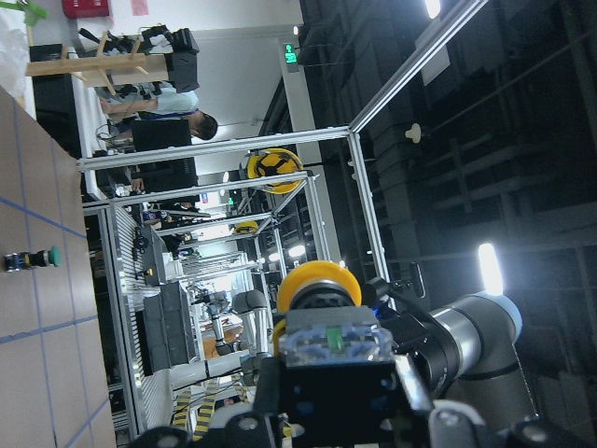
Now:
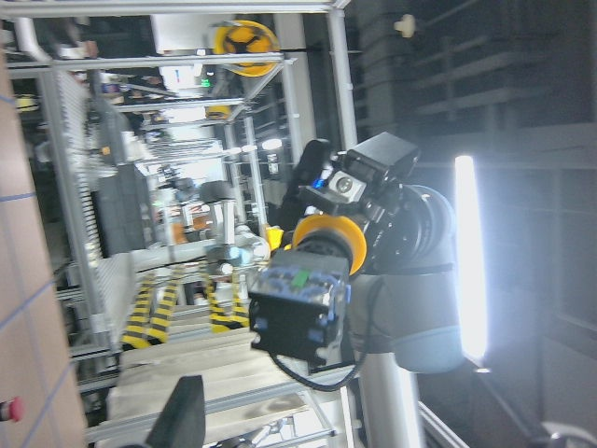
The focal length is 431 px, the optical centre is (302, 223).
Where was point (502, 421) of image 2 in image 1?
on the gripper
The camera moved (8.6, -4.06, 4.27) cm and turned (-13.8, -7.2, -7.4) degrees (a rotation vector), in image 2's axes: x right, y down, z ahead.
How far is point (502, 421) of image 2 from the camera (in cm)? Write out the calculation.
Match in image 1: it moves with the camera, so can't triangulate
Estimated depth ~ 12.2 cm
